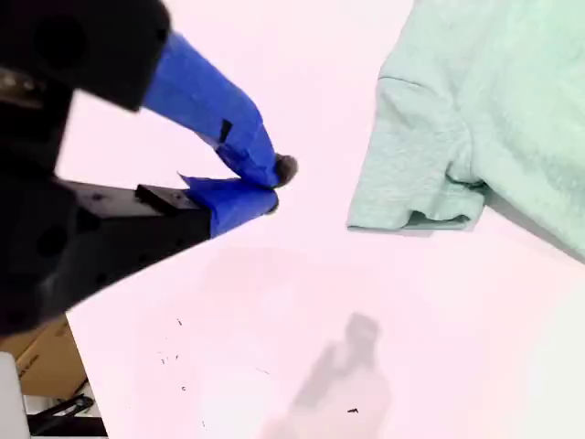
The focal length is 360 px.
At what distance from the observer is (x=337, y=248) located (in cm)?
18.4

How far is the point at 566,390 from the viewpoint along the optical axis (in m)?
0.113

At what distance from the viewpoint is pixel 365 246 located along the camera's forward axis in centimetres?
17.4

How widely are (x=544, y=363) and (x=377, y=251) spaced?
0.246ft

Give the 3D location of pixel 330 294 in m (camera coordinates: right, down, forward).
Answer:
(0.017, 0.035, 0.180)

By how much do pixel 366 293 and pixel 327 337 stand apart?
0.030m

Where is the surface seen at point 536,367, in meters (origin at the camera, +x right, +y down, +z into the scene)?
(0.080, 0.048, 0.119)

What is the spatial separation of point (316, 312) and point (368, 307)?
0.097 feet

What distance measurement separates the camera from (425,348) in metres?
0.144

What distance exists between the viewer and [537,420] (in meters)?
0.115

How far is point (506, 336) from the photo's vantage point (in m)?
0.127

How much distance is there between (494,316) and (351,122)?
121 mm

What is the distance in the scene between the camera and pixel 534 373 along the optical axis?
11.9 cm

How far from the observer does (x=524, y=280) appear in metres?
0.128

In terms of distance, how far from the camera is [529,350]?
4.77 inches

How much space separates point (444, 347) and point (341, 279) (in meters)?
0.056

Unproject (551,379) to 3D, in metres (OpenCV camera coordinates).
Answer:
(0.083, 0.050, 0.116)
